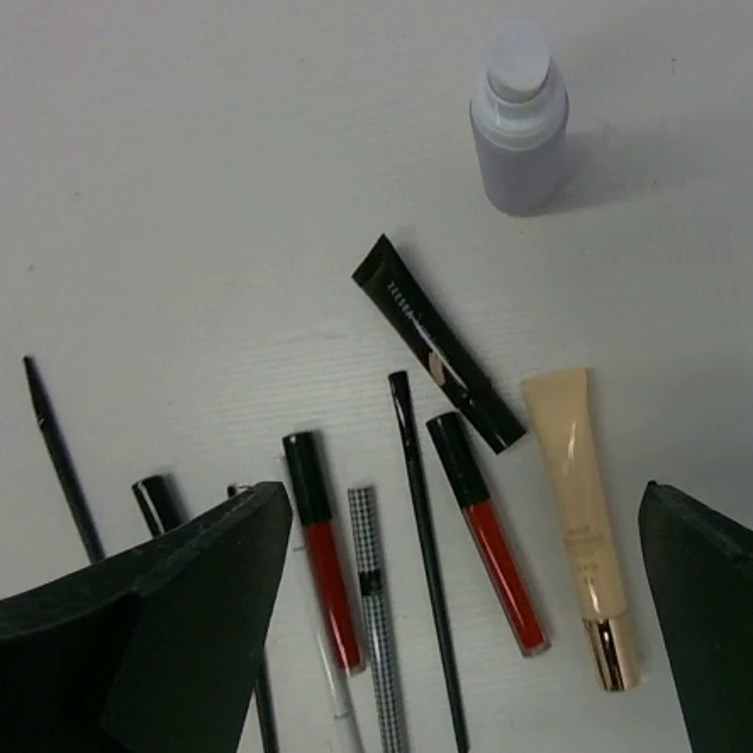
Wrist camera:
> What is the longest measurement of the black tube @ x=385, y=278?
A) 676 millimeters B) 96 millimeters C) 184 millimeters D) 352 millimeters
B) 96 millimeters
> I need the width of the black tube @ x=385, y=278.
17 millimeters
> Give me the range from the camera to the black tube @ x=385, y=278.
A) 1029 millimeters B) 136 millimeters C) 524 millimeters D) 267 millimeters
D) 267 millimeters
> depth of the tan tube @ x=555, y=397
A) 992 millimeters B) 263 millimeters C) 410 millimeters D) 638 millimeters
B) 263 millimeters
